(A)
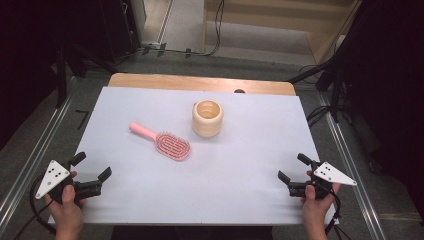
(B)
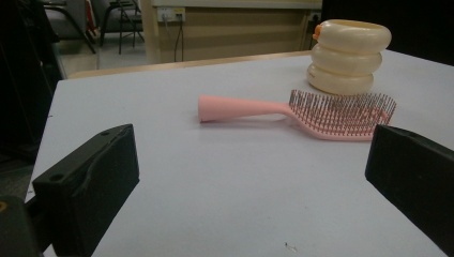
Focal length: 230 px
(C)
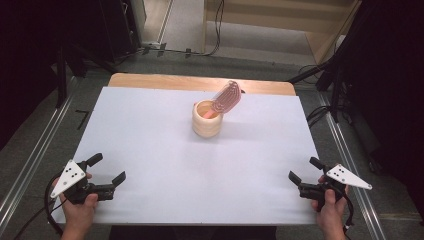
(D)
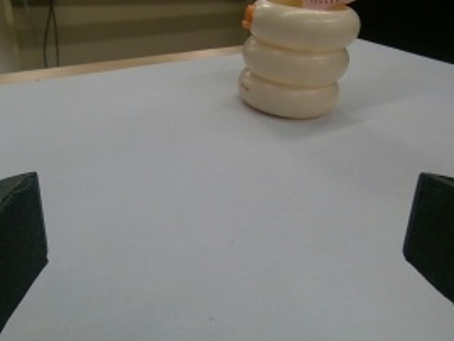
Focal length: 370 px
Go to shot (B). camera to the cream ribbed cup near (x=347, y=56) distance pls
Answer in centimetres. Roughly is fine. Looks like 33 cm.
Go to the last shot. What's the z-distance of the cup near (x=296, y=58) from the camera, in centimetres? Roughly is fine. The camera is 34 cm from the cup near (x=296, y=58).
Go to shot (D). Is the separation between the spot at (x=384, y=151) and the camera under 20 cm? no
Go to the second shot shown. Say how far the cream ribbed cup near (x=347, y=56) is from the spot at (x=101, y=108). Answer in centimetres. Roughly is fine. That's roughly 34 cm.
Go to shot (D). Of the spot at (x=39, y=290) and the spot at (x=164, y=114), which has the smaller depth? The spot at (x=39, y=290) is closer.
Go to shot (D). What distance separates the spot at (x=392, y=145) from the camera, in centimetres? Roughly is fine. Approximately 35 cm.
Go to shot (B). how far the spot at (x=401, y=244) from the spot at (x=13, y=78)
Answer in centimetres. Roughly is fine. I'd say 134 cm.
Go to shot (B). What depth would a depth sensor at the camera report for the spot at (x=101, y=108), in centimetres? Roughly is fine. It's about 29 cm away.
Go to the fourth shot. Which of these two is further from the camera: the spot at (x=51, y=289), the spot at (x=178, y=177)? The spot at (x=178, y=177).
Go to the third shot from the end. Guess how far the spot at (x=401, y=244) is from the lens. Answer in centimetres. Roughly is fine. 16 cm, roughly.
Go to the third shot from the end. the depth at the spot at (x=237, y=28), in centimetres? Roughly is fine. 163 cm, roughly.
